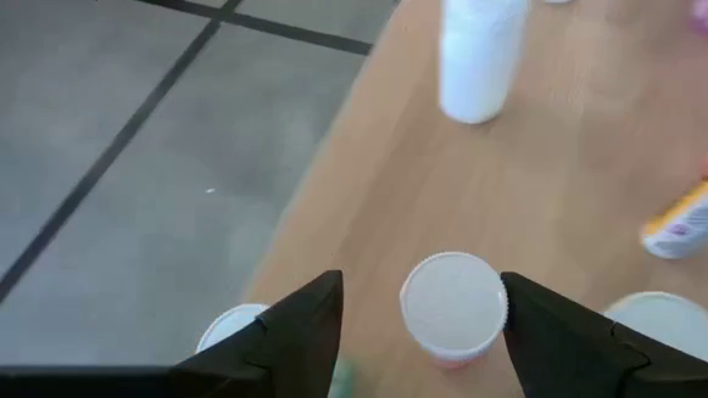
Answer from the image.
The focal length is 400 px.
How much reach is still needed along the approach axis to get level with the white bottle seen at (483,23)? 6.5 cm.
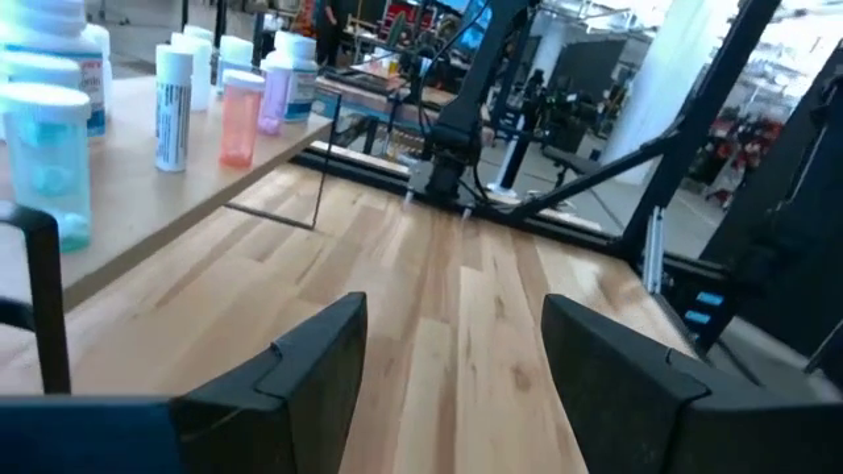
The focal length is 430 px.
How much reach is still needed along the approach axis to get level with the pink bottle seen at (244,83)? 19.4 cm.
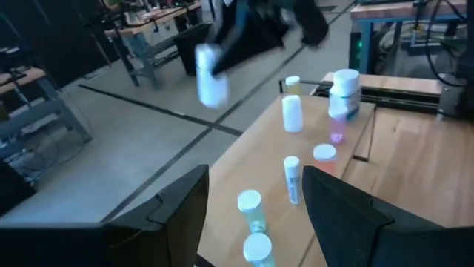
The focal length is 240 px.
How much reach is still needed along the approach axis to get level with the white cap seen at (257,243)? 7.8 cm.
